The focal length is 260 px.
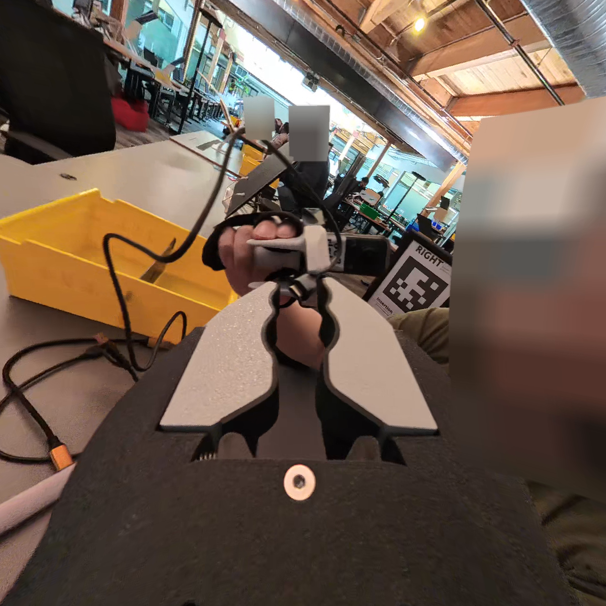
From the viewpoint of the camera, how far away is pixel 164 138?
4163 mm

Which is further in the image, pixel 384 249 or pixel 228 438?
pixel 384 249

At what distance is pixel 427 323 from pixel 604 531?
0.29m

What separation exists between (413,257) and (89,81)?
5.070ft

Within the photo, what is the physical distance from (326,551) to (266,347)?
0.06 metres

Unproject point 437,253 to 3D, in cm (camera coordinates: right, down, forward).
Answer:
(39.9, -14.7, 76.5)

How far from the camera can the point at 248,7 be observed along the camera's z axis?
440.3 cm

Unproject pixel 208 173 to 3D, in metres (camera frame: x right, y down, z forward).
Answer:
(-0.531, -0.732, 1.458)

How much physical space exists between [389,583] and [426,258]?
33.60 inches

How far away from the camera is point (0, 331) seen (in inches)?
11.84

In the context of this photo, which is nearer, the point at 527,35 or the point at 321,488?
the point at 321,488

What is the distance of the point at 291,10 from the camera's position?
4204 millimetres

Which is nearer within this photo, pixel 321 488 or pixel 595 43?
pixel 321 488

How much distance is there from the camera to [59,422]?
265 mm

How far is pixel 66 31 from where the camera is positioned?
987 mm

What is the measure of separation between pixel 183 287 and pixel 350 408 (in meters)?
0.53

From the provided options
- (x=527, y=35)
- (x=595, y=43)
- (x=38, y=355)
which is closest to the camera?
(x=38, y=355)

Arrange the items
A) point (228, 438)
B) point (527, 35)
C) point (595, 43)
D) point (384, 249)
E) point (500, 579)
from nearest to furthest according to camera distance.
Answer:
point (500, 579)
point (228, 438)
point (384, 249)
point (595, 43)
point (527, 35)

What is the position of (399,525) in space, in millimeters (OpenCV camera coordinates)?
(16, 38, 44)

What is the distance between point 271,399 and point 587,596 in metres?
0.36

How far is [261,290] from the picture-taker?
0.381ft

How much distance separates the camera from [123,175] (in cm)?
86.3

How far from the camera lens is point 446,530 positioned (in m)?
0.04
